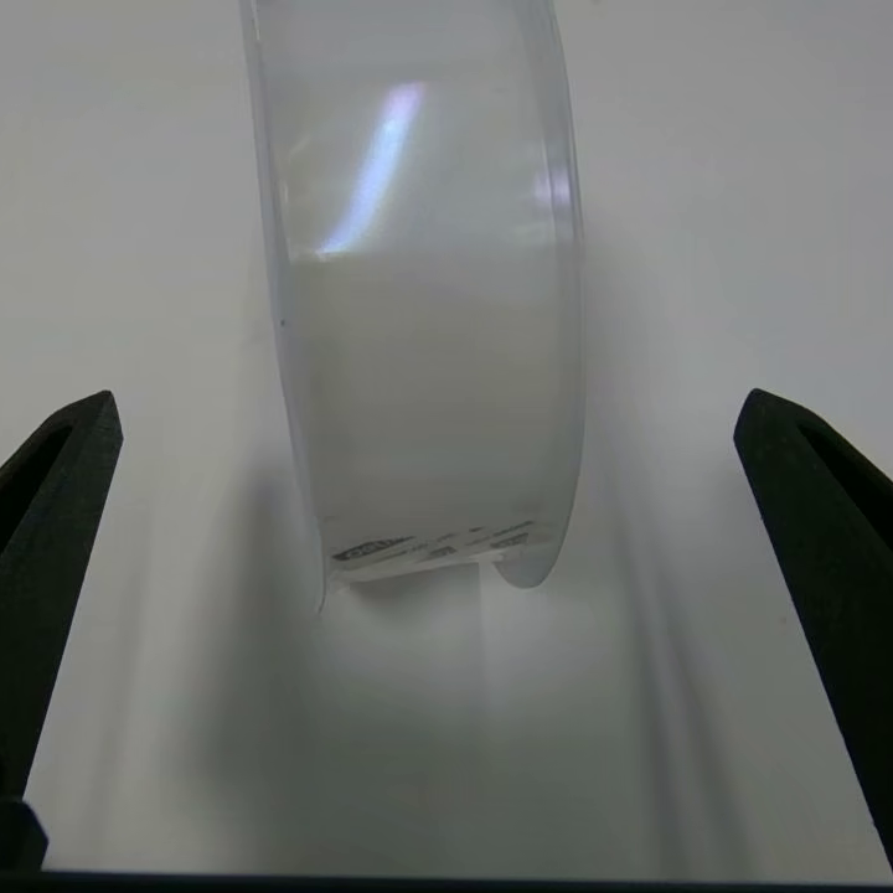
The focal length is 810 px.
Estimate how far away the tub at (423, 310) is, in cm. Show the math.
Real size ~ 3.6 cm
Edge pixels: (273, 303), (582, 276)
Size in pixels = sqrt((582 - 273)**2 + (303 - 276)**2) = 310 px
Distance = focal length * real size / size in pixels = 810 * 3.6 / 310 = 9.4 cm
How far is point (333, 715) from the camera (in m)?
0.16
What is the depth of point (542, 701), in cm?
16.3
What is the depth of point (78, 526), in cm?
10.4
